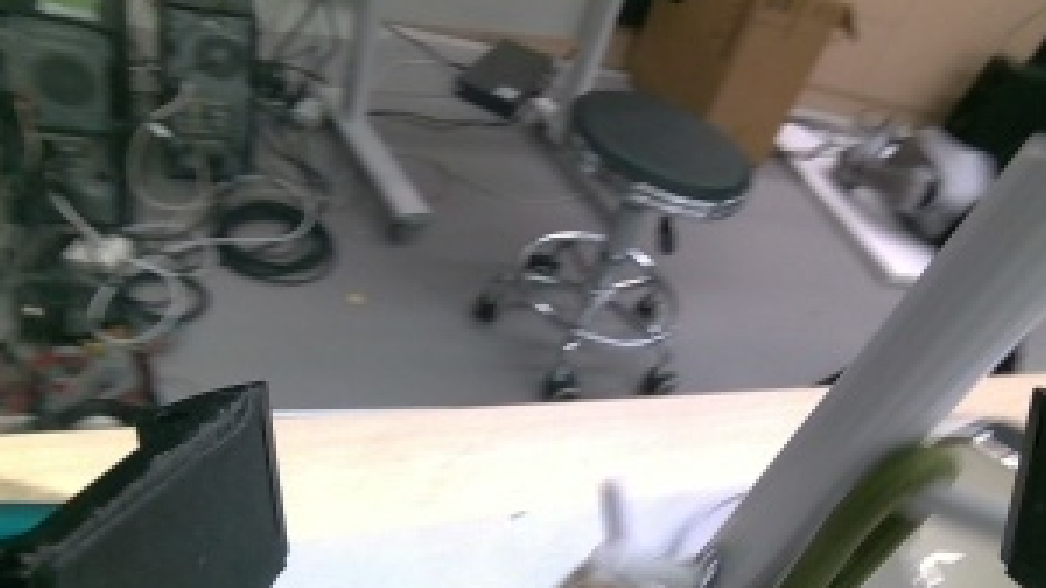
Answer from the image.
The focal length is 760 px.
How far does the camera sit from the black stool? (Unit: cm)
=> 112.2
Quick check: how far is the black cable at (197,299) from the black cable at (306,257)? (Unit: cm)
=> 22.2
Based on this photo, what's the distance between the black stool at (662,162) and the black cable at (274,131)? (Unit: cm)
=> 98.5
